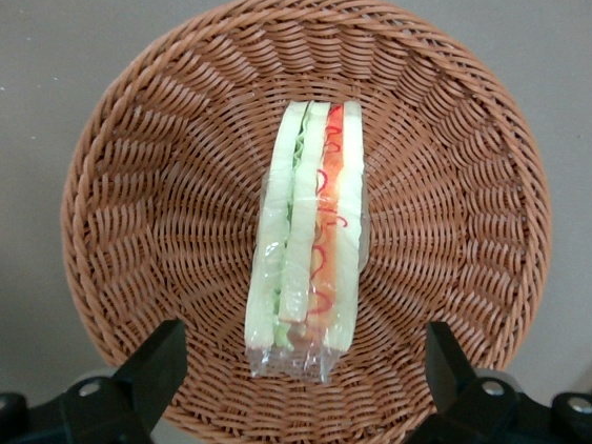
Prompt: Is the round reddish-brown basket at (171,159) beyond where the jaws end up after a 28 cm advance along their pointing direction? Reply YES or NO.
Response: NO

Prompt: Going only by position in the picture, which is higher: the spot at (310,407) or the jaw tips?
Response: the jaw tips

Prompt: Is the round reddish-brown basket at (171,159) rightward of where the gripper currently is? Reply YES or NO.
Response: NO

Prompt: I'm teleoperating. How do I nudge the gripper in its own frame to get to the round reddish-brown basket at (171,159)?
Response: left by 10.0 cm, then up by 5.8 cm, then forward by 12.4 cm

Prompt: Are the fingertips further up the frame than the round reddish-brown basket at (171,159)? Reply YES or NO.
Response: NO

